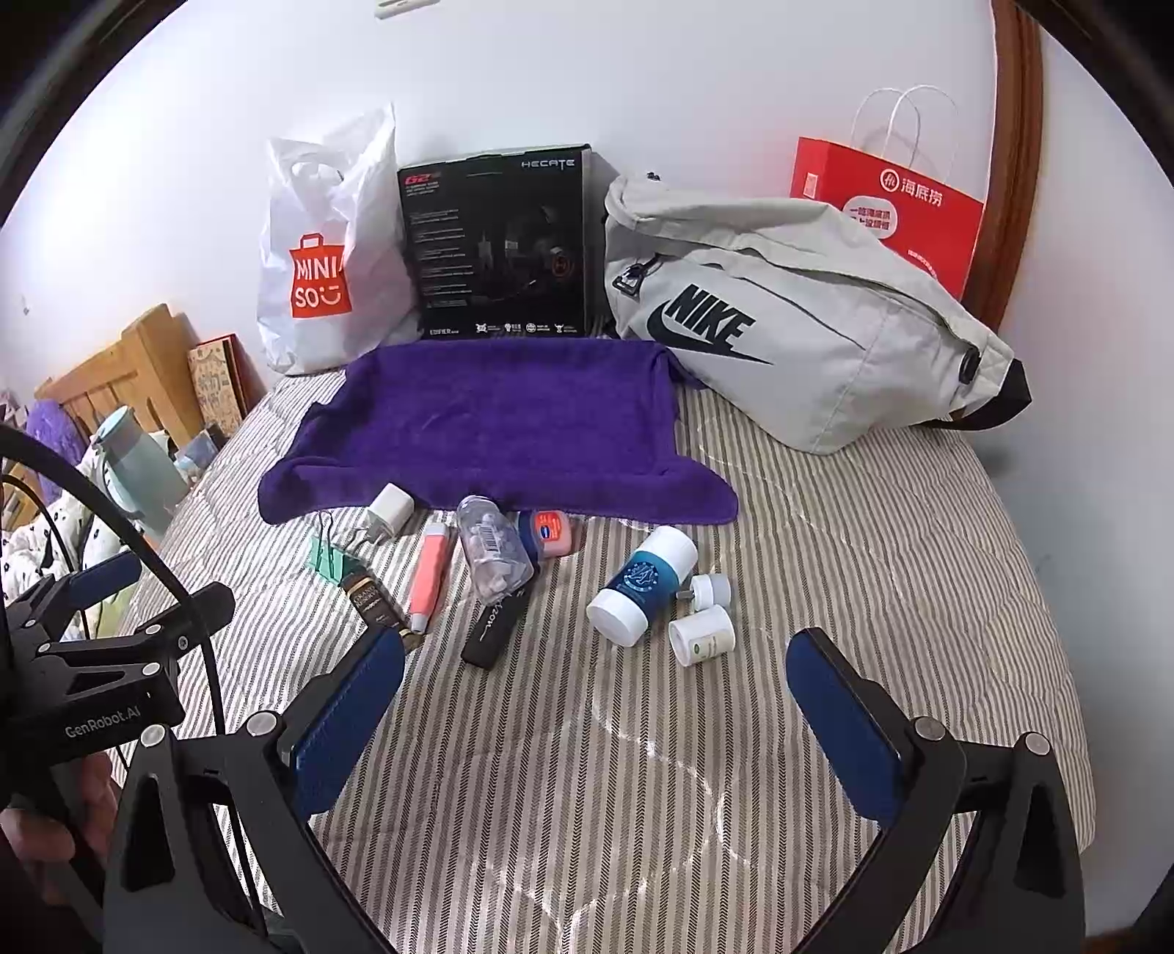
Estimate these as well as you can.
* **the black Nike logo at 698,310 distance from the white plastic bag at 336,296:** 16 inches.
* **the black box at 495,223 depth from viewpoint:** 17 inches.
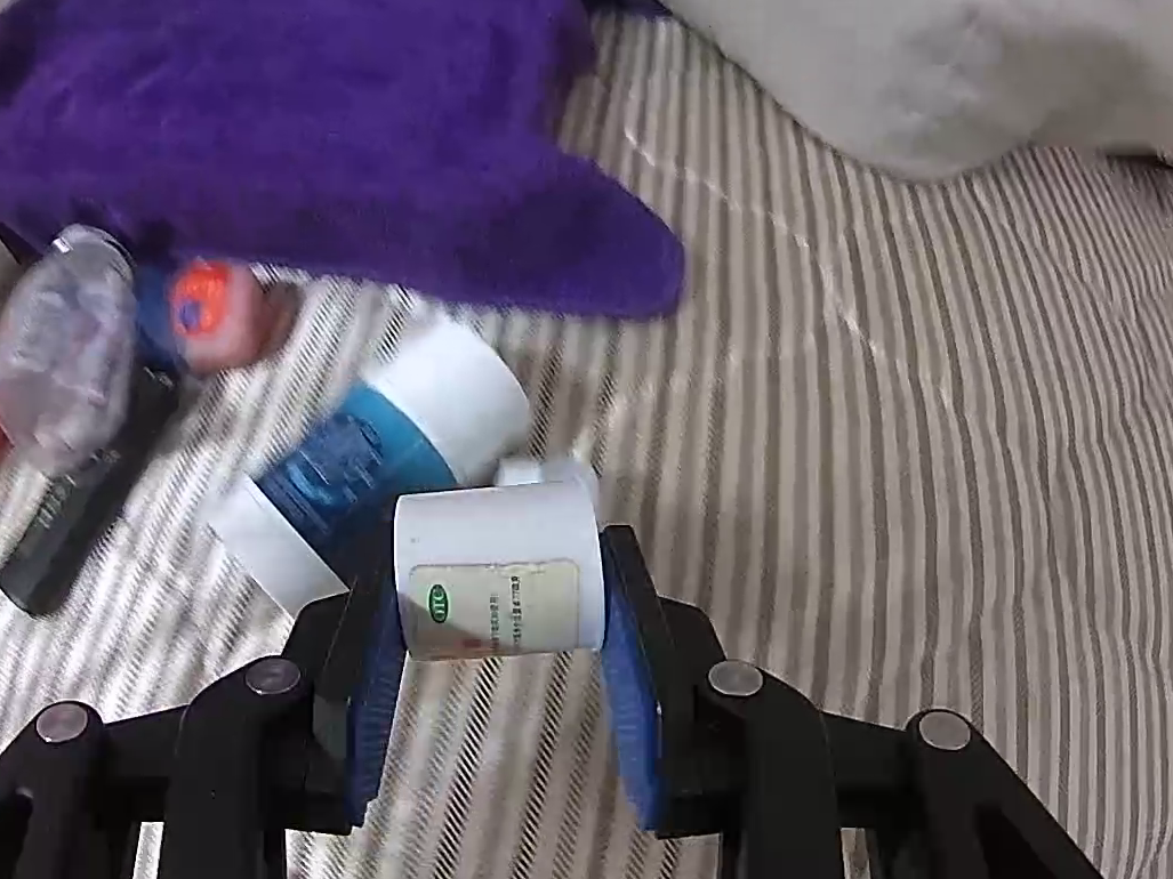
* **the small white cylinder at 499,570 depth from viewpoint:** 4 inches.
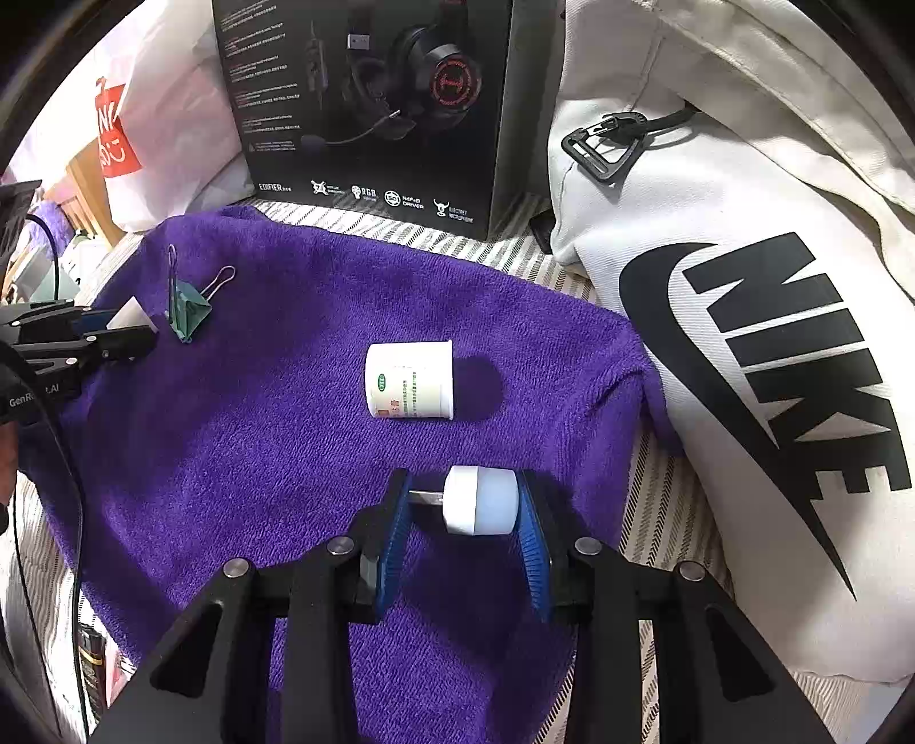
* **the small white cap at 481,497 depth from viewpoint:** 4 inches.
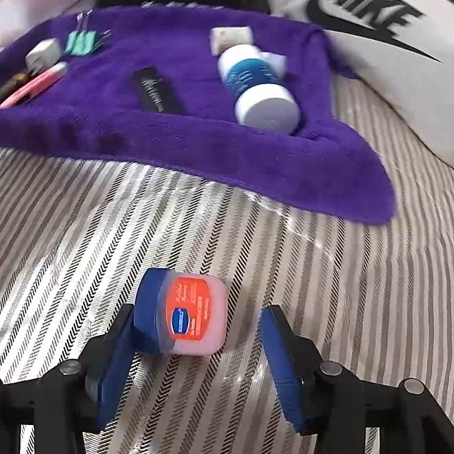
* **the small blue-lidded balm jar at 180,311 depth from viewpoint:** 4 inches.
